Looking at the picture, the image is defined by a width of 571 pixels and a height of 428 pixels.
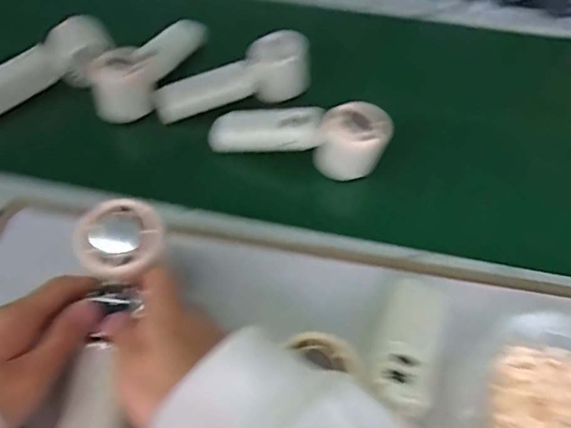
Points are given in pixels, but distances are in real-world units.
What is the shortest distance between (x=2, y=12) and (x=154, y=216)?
627 millimetres

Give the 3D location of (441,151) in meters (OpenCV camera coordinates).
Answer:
(0.165, -0.066, 0.512)

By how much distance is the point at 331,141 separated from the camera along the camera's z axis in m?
0.464

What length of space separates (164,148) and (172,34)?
135 mm

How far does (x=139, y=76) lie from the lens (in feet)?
1.684

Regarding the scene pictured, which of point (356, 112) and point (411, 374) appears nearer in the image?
point (411, 374)

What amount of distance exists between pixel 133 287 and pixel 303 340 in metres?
0.121

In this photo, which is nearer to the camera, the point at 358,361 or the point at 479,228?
the point at 358,361

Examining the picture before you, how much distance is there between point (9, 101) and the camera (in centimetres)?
53.6

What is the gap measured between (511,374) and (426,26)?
484 millimetres

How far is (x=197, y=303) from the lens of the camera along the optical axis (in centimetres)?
38.2

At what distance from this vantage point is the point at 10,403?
0.908ft

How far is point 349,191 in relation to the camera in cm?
51.1

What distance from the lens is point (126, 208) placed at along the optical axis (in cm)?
34.5

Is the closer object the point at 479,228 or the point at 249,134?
the point at 249,134

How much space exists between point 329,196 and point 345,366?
9.55 inches

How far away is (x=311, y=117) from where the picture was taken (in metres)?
0.471

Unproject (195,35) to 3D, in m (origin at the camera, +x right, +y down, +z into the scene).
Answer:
(-0.111, -0.219, 0.596)

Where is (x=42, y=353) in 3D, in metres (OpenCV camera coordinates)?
(-0.148, 0.085, 0.295)

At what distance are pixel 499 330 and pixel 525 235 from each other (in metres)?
0.192

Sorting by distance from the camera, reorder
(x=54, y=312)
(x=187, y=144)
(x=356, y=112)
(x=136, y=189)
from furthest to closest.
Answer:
(x=136, y=189) → (x=187, y=144) → (x=356, y=112) → (x=54, y=312)

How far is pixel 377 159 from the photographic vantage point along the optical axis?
47.7cm

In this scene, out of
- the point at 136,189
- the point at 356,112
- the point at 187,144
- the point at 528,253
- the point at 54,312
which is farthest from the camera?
the point at 136,189
